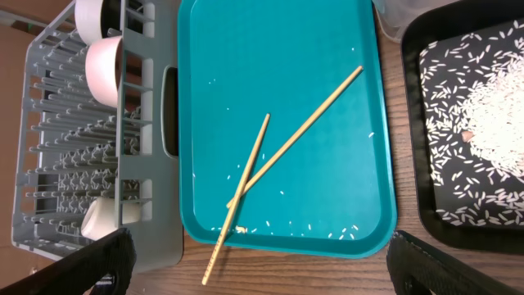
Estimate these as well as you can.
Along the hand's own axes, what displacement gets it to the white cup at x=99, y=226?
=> 22.1 centimeters left, 17.9 centimeters down, 21.0 centimeters forward.
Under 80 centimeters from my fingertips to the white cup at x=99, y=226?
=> Yes.
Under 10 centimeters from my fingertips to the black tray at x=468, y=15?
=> No.
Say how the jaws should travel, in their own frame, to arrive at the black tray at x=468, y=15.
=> 16.6 centimeters right, 7.8 centimeters up, 16.5 centimeters forward.
